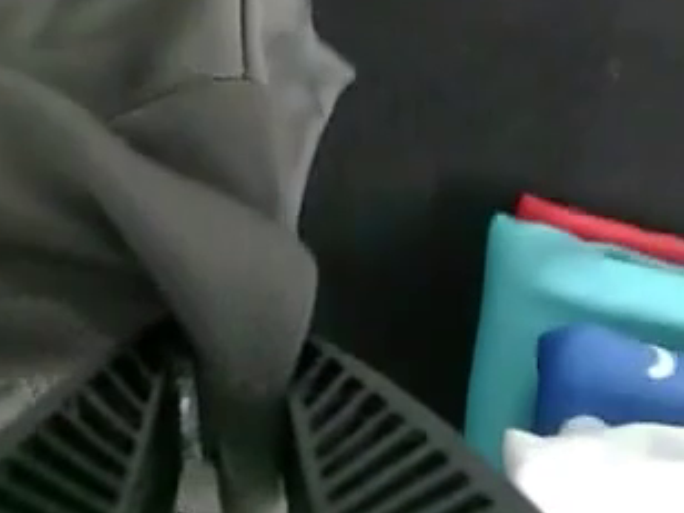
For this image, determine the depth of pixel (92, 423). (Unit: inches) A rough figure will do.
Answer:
4
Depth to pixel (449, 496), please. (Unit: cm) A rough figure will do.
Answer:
10
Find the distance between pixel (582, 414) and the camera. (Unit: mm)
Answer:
196
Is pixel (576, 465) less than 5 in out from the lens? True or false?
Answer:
False
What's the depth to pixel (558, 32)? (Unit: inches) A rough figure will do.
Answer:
10
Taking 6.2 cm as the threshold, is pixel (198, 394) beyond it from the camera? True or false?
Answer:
True
